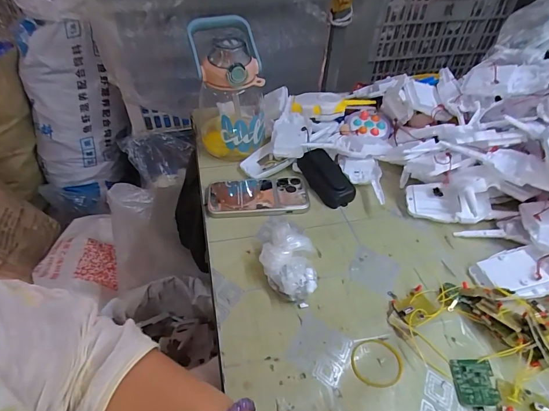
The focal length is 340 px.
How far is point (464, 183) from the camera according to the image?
1.569ft

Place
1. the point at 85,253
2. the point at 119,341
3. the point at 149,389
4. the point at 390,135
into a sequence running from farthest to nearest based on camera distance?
the point at 85,253
the point at 390,135
the point at 119,341
the point at 149,389

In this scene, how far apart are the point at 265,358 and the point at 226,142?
1.098 feet

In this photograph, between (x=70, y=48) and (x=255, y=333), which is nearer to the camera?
(x=255, y=333)

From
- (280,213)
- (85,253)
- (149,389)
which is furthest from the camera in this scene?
(85,253)

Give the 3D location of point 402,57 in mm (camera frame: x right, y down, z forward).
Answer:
(479, -554, 1288)

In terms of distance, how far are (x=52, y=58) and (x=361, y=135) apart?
1.09 m

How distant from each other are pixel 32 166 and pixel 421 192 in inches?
59.31

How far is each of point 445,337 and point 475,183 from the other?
0.21 meters

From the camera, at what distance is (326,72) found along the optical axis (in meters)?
0.67

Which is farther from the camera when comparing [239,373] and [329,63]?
[329,63]

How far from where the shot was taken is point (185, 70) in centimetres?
91.0

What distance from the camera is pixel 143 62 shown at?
92.7cm

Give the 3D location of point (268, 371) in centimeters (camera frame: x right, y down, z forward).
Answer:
(-0.6, 16.3, 33.5)

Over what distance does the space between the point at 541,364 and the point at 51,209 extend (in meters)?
1.46

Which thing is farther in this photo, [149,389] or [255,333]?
[255,333]

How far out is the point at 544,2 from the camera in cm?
63.4

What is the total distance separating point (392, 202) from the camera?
52.2cm

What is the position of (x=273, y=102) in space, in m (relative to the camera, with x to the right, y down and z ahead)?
(-0.003, -0.197, 0.651)

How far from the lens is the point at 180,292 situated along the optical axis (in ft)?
2.78

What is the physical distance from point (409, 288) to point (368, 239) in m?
0.09

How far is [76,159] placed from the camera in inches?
51.46

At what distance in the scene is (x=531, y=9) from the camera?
647 millimetres
